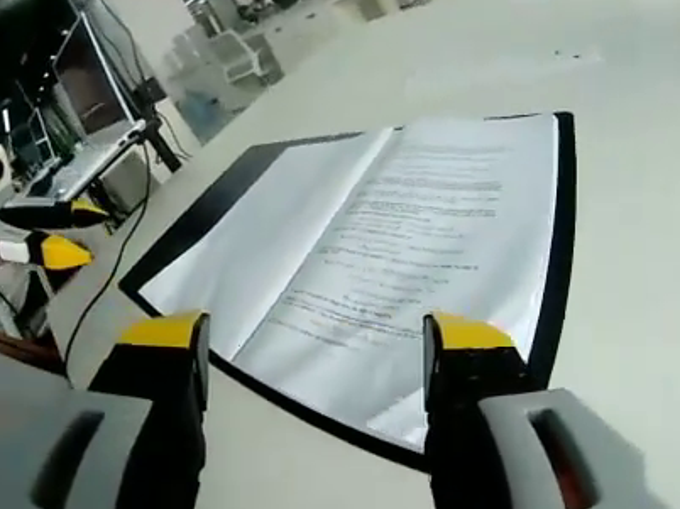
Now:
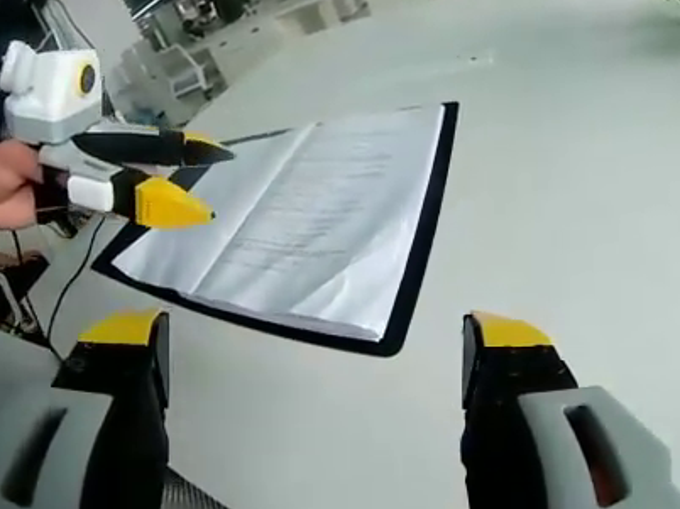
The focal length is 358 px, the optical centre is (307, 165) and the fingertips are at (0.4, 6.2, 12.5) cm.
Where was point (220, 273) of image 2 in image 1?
[269, 338]
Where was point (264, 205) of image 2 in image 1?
[329, 243]
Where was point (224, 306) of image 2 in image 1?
[273, 387]
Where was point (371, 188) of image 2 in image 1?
[479, 228]
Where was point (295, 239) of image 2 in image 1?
[374, 301]
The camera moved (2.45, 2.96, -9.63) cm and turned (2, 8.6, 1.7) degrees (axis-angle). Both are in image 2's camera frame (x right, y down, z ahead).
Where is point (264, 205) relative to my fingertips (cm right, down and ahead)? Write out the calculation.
Match in image 1: (329, 243)
Lens distortion: small
Without the rotation = (329, 243) rotated by (-2, -8.6, -1.7) degrees = (278, 256)
Shift in y = 256 − 205 = 51 px
Pixels from centre = 256 − 165 = 91 px
Depth = (focal length × move down − pixels from centre × move ahead) ÷ shift = (358 × 2.96 − 91 × (-9.63)) ÷ 51 = (1059.68 − (-876.33)) ÷ 51 = 1936.01 ÷ 51 = 38.0 cm
Right of the camera = (x − centre x) × depth ÷ focal length = (264 − 307) × 38.0 ÷ 358 = -4.6 cm
Down from the camera = (y − centre y) × depth ÷ focal length = (205 − 165) × 38.0 ÷ 358 = 4.2 cm
From the fingertips = (right, down, depth) − fingertips = (-4.6, 4.2, 38.0) − (0.4, 6.2, 12.5) = (-5.0, -2.0, 25.5) cm
Between the fingers? no
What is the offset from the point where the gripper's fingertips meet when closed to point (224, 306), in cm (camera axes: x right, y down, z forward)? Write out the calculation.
Match in image 1: (273, 387)
Lens distortion: too large to triangulate
Depth by eye ≈ 28.5 cm
Right of the camera ≈ -7.2 cm
Down from the camera ≈ 12.2 cm
From the fingertips = (right, down, depth) − fingertips = (-7.2, 12.2, 28.5) − (0.4, 6.2, 12.5) = (-7.6, 6.0, 16.0) cm
Between the fingers? no
